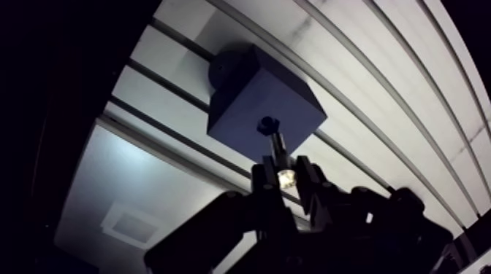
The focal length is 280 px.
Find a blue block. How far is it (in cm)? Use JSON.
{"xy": [261, 91], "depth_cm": 21.6}
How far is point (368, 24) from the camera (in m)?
0.249
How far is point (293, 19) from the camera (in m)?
0.248
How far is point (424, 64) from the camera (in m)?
0.272
